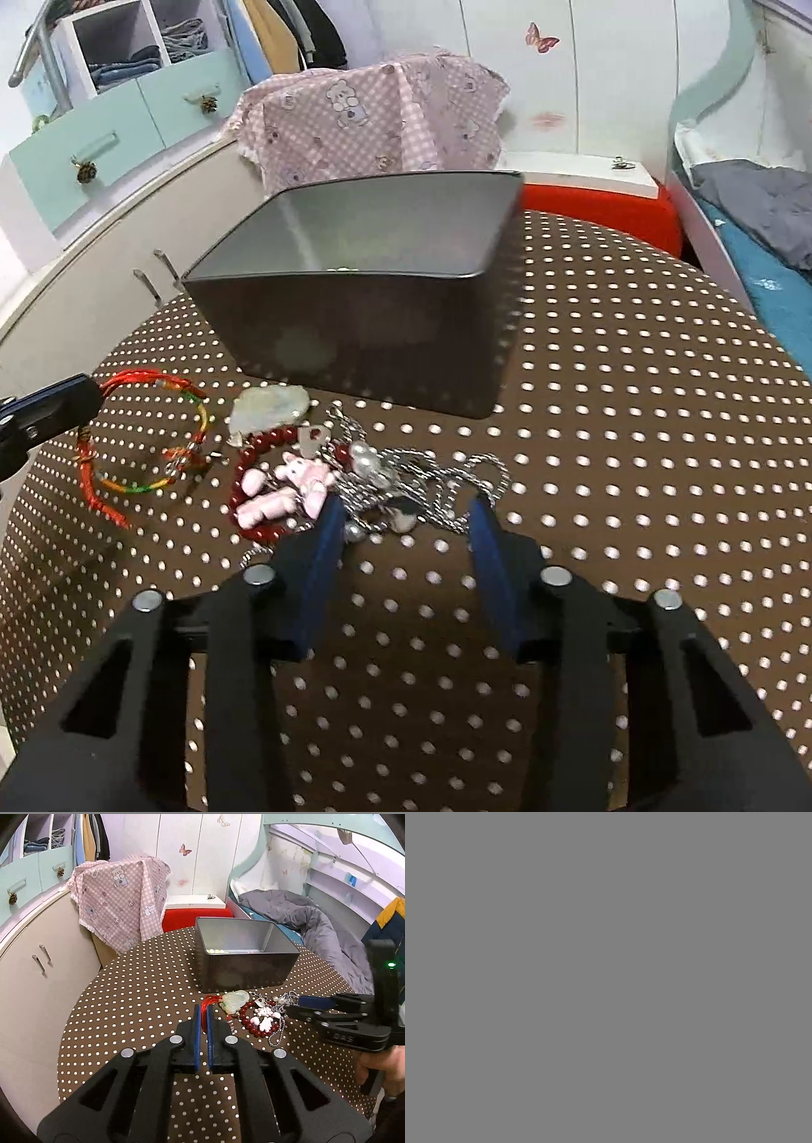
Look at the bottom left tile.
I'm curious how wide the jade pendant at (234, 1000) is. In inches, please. 1 in.
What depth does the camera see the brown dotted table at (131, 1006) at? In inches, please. 7 in.
